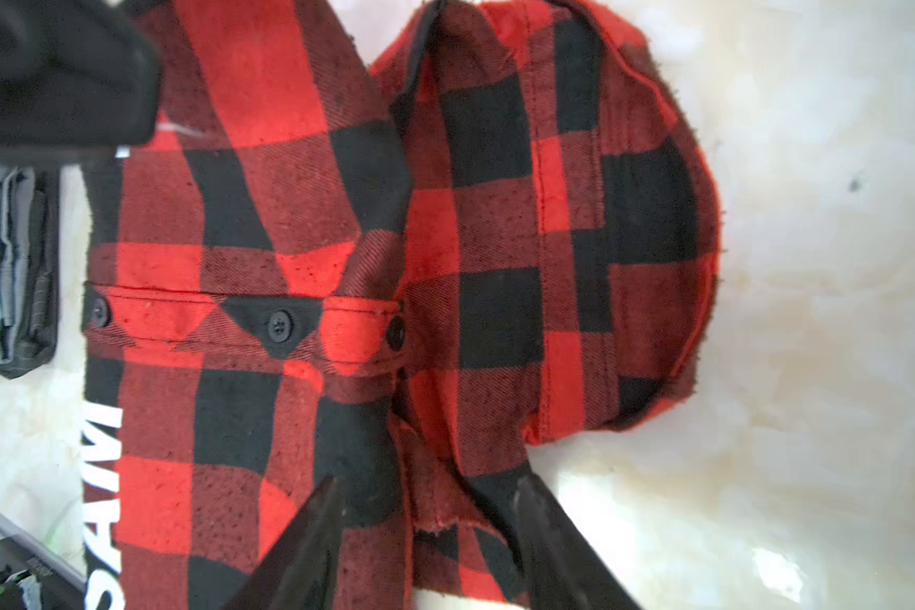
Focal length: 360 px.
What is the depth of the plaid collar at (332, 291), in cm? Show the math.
True size ≈ 24.5 cm
Endpoints: (87, 290), (713, 293)
Size in the image = sqrt((713 - 87)^2 + (293 - 290)^2) = 626 px
Distance from the camera = focal length * true size / size in the image = 360 * 24.5 / 626 = 14.1 cm
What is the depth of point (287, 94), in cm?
10.7
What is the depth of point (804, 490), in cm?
11.2
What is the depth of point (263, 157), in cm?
12.0
